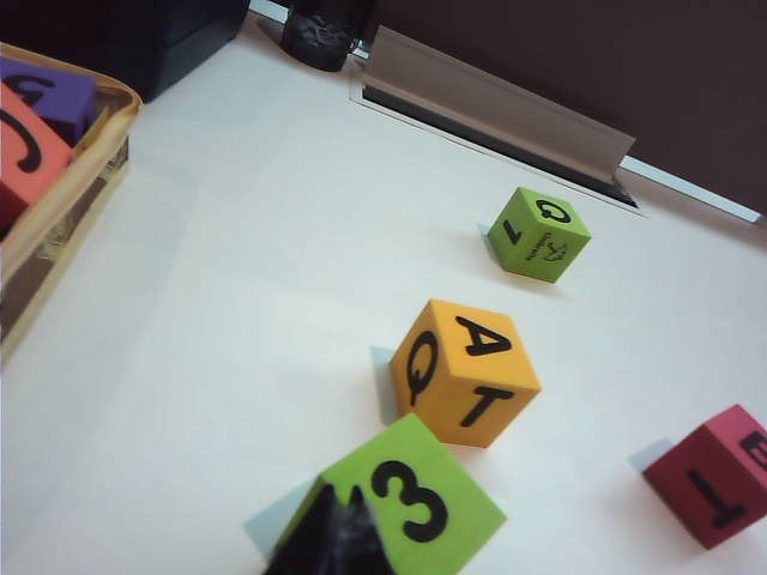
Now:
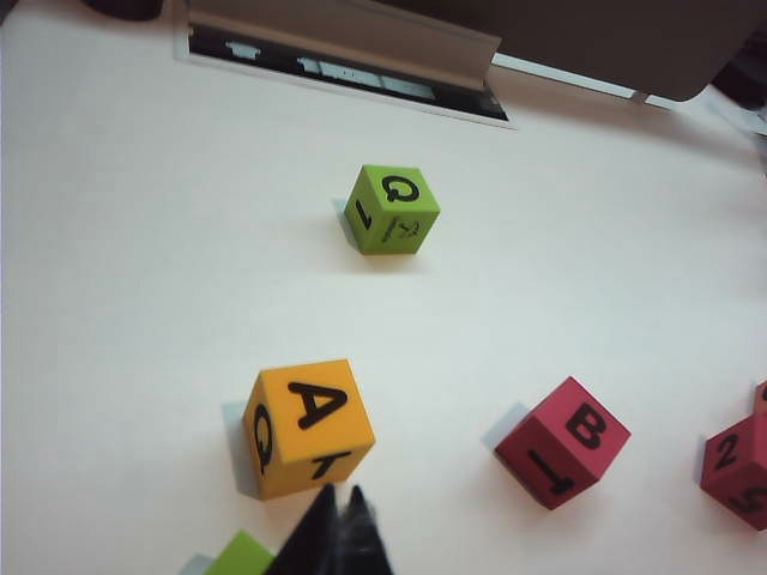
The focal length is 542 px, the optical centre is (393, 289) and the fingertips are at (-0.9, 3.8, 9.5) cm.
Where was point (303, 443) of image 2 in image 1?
[470, 367]
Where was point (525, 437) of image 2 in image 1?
[687, 455]
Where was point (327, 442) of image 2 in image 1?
[493, 374]
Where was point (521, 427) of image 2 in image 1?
[683, 442]
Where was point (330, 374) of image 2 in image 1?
[495, 322]
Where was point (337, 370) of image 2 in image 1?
[501, 321]
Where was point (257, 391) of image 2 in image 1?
[420, 321]
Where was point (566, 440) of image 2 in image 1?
[742, 457]
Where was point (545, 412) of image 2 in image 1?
[716, 426]
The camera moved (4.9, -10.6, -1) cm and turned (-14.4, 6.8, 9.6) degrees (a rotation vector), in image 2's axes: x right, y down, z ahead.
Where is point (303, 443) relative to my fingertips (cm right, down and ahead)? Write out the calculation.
In image 1: (470, 367)
Lens distortion: small
With the camera's turn undone = (470, 367) rotated by (14.4, -6.8, -9.6) degrees = (405, 222)
Disparity in y = 222 - 443 = -221 px
Pixels from centre = 222 - 289 = -67 px
Depth = (focal length × move down - pixels from centre × move ahead) / disparity = (542 × (-10.6) - (-67) × (-1)) / (-221) = (-5745.2 - 67) / (-221) = -5812.2 / (-221) = 26.3 cm
Right of the camera = (x - centre x) × depth / focal length = (303 - 393) × 26.3 / 542 = -4.4 cm
Down from the camera = (y - centre y) × depth / focal length = (443 - 289) × 26.3 / 542 = 7.5 cm
From the fingertips = (right, down, depth) - fingertips = (-4.4, 7.5, 26.3) - (-0.9, 3.8, 9.5) = (-3.5, 3.7, 16.8) cm
Between the fingers? no
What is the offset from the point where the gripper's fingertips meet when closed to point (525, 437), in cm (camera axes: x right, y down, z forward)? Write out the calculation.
In image 1: (687, 455)
Lens distortion: small
With the camera's turn undone = (687, 455) rotated by (14.4, -6.8, -9.6) degrees = (611, 268)
Disparity in y = 268 - 437 = -169 px
Pixels from centre = 268 - 289 = -21 px
Depth = (focal length × move down - pixels from centre × move ahead) / disparity = (542 × (-10.6) - (-21) × (-1)) / (-169) = (-5745.2 - 21) / (-169) = -5766.2 / (-169) = 34.1 cm
Right of the camera = (x - centre x) × depth / focal length = (525 - 393) × 34.1 / 542 = 8.3 cm
Down from the camera = (y - centre y) × depth / focal length = (437 - 289) × 34.1 / 542 = 9.3 cm
From the fingertips = (right, down, depth) - fingertips = (8.3, 9.3, 34.1) - (-0.9, 3.8, 9.5) = (9.2, 5.5, 24.6) cm
Between the fingers? no
